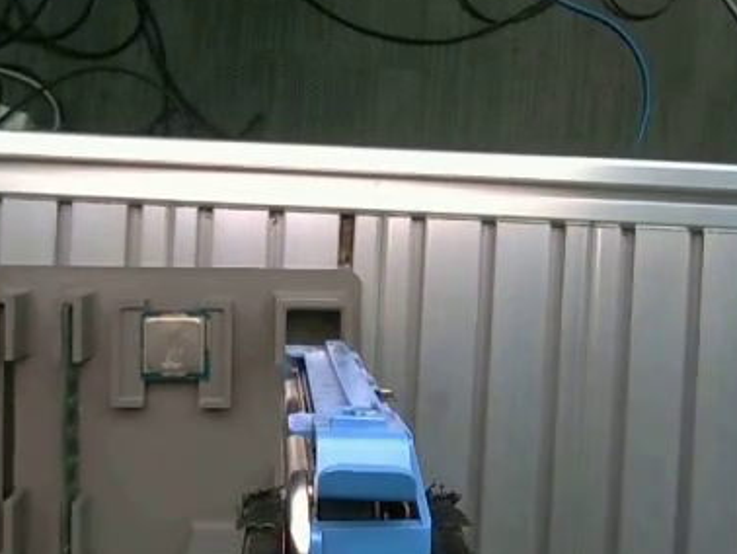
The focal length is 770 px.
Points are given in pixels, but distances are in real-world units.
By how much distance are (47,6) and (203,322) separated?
1.028 metres

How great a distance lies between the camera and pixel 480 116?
4.212ft

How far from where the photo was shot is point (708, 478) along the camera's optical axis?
0.463 m

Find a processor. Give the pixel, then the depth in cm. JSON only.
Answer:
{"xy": [174, 346], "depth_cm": 40.8}

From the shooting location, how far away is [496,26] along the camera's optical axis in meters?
1.278

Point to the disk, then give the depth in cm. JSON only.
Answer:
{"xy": [365, 539], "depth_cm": 13.4}

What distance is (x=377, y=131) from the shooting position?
1266 millimetres

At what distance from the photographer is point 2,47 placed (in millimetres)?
1206

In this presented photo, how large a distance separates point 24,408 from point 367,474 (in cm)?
33.4

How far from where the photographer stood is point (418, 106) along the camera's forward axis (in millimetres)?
1271

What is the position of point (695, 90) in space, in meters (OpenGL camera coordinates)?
(0.538, 0.310, -1.321)

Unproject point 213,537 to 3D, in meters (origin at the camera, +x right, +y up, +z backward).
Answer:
(-0.086, -0.143, -0.422)

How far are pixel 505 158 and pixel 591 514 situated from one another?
20.7 centimetres

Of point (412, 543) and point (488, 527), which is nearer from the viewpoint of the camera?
point (412, 543)

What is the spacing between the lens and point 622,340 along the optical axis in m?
0.456

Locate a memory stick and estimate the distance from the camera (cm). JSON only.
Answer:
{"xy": [69, 414], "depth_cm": 39.7}

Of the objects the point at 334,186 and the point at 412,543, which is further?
the point at 334,186

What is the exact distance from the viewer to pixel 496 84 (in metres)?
1.284

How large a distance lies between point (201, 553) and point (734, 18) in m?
1.280

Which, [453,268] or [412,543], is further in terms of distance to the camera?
[453,268]

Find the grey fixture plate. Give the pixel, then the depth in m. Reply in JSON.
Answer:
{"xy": [36, 547], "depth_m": 0.413}
